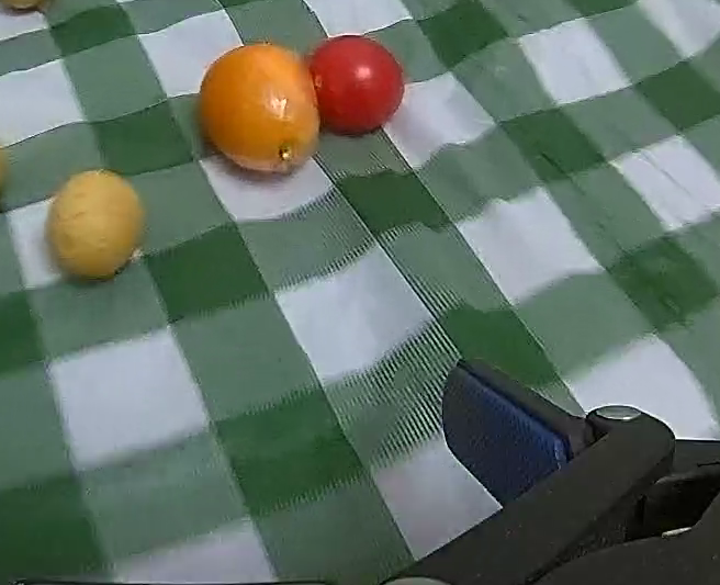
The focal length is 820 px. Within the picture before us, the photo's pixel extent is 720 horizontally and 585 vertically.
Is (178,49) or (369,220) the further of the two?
(178,49)

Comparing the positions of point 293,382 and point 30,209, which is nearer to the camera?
point 293,382

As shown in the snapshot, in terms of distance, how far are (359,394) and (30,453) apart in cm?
7.7

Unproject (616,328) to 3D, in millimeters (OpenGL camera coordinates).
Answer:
(66, -11, -204)

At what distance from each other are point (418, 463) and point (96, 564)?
7.3 cm

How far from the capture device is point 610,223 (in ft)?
0.737

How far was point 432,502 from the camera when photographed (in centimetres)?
17.5

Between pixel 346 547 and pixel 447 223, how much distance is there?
0.094 meters

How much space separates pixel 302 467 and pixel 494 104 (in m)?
0.132

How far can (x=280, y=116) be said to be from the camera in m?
0.225

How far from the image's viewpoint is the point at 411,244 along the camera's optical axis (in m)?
0.219

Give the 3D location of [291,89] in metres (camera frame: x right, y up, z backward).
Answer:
(-0.019, 0.057, -0.227)

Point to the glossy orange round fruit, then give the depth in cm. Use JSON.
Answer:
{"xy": [257, 108], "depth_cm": 22.5}

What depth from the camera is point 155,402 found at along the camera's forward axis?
0.617ft

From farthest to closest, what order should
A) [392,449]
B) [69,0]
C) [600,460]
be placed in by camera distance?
[69,0]
[392,449]
[600,460]

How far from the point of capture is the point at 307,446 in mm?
183

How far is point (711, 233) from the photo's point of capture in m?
0.224

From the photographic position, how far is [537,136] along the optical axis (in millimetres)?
244
